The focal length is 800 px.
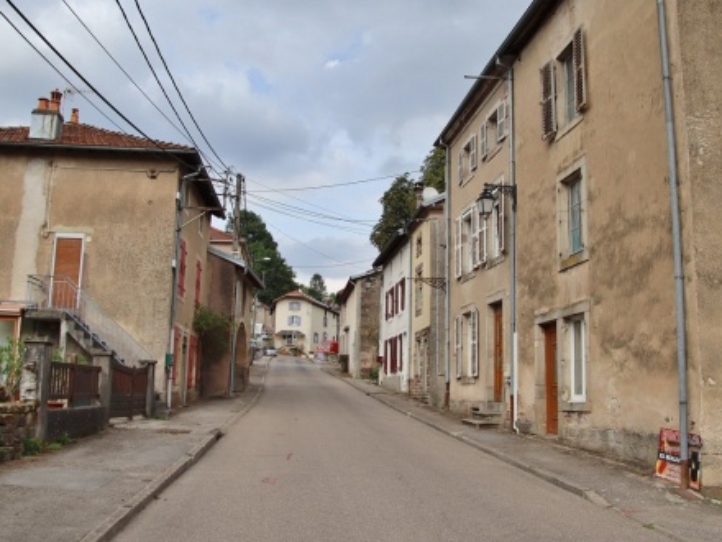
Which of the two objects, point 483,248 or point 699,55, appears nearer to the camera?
point 699,55

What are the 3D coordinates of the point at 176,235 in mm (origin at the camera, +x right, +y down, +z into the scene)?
(-5164, -987, 22295)

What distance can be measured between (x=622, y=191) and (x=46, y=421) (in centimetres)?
954

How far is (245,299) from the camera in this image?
39.8 m

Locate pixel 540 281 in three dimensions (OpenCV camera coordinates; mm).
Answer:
(3610, 214, 15988)

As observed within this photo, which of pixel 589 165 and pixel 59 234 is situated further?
pixel 59 234

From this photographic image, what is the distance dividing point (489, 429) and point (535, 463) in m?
5.86

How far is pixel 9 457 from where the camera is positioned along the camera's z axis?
10705mm

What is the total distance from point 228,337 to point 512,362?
1566 centimetres

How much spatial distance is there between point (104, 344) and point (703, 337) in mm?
15442

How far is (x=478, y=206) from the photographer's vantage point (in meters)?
19.1

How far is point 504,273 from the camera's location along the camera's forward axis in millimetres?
18659

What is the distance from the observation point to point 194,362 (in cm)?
2799

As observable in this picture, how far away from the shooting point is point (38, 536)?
6.67 metres

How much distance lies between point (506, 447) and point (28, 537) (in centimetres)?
955

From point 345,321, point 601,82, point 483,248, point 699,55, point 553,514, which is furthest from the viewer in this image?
point 345,321

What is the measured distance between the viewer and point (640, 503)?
9.09 metres

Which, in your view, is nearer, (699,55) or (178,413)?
(699,55)

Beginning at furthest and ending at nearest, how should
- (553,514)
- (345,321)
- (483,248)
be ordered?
(345,321) → (483,248) → (553,514)

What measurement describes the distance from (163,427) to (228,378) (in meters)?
14.9

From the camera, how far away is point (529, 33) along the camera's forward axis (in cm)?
1704

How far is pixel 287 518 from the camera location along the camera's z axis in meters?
7.87

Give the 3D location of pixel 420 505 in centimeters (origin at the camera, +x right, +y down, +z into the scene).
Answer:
(65, 255, 869)
